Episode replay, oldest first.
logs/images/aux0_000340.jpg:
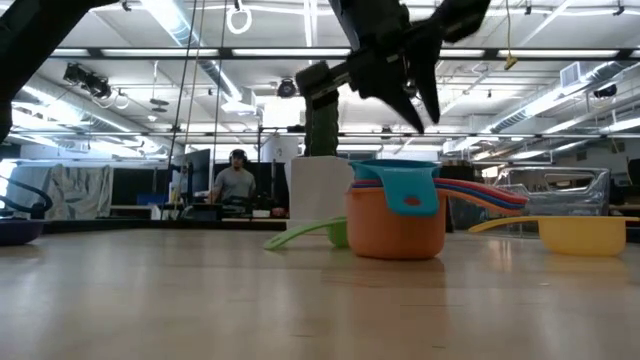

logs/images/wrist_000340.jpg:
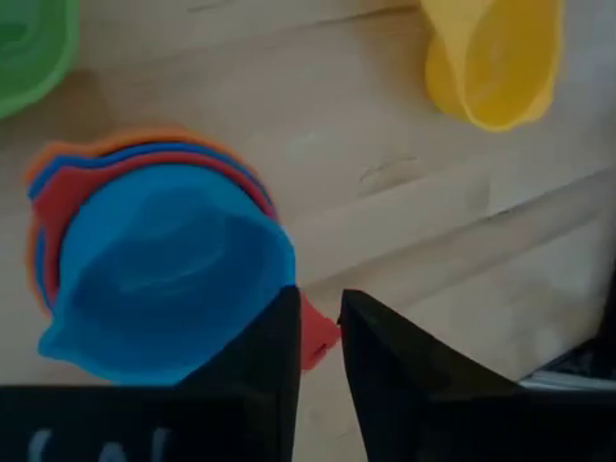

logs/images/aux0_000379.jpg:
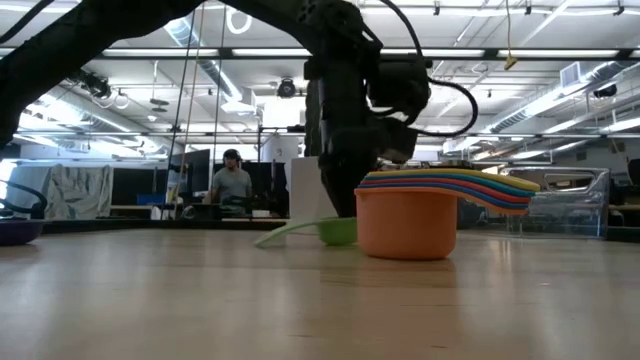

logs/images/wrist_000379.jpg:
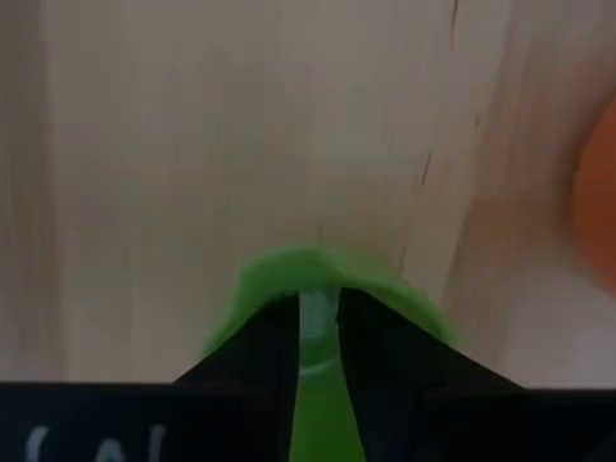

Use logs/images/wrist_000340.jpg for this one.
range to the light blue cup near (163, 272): 14.5 cm
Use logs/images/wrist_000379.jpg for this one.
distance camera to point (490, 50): 10.3 cm
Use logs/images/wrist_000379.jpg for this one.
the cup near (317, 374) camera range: 11.7 cm
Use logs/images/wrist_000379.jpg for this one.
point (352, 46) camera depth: 9.8 cm
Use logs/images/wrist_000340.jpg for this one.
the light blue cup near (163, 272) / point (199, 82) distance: 8.3 cm
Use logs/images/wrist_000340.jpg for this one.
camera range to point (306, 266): 23.8 cm
